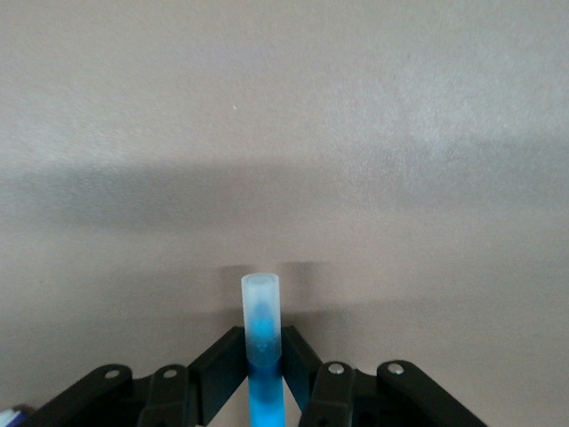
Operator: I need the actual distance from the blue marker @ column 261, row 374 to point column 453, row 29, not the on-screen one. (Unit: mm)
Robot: 167
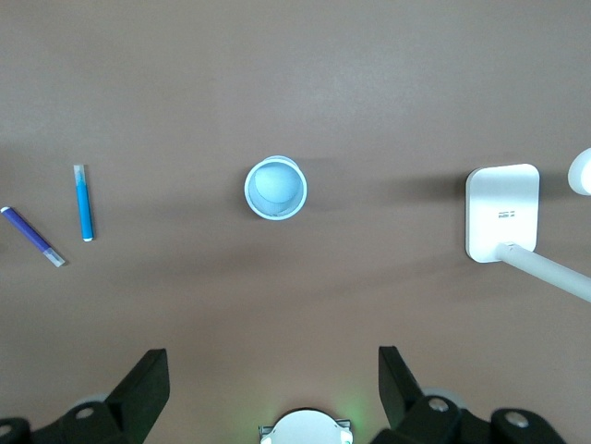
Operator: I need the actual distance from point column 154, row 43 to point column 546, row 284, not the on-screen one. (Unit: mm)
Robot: 797
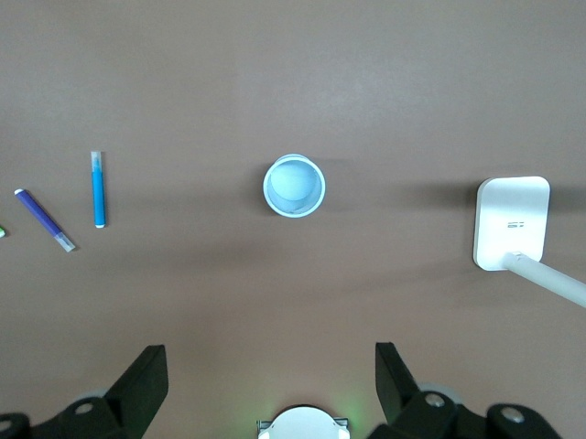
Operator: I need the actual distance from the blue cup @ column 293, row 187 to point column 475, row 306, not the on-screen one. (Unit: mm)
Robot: 415
